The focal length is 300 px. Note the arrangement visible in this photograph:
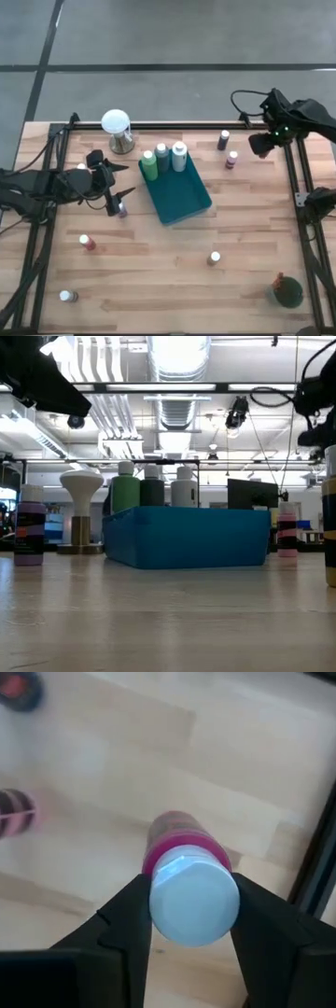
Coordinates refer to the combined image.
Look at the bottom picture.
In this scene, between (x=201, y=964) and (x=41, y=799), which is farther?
(x=201, y=964)

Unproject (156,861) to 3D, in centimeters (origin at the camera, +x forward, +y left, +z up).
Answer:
(11.4, 0.4, -0.8)

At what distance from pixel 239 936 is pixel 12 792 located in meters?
0.18

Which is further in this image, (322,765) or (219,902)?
(322,765)

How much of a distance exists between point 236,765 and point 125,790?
0.09 metres

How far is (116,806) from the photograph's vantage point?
23.3cm

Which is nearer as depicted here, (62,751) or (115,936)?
(115,936)

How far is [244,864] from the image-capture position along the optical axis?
0.24 meters

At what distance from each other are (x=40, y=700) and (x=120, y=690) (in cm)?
5.9

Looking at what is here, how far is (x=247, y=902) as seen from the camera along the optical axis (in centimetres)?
8.5

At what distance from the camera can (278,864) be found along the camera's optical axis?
0.790ft

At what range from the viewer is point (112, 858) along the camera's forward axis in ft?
0.78

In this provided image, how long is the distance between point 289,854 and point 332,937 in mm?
187

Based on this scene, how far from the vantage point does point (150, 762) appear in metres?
0.23

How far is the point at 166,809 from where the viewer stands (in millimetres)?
233

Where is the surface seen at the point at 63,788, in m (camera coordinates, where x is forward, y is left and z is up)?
(0.230, 0.079, 0.039)

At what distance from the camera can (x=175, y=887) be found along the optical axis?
0.09m

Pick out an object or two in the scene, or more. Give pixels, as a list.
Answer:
- magenta bottle [183, 850]
